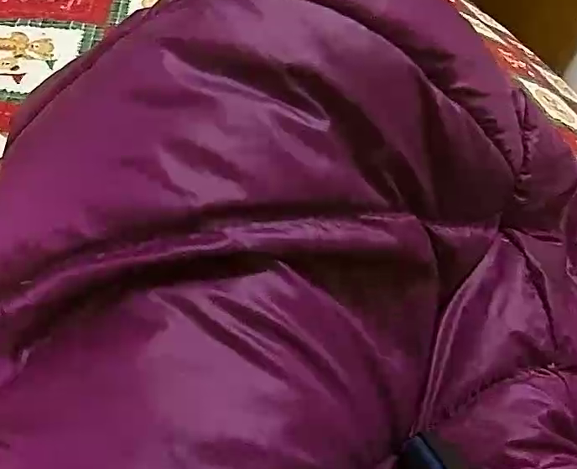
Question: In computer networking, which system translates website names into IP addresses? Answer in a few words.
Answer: The Domain Name System (DNS)

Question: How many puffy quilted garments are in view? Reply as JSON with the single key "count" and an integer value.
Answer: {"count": 1}

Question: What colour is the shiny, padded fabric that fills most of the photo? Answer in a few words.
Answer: Purple

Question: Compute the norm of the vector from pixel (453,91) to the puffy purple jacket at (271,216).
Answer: 6.1 centimeters

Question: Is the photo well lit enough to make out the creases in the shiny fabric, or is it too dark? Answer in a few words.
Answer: Well lit enough

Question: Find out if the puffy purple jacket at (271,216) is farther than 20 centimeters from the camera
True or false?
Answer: false

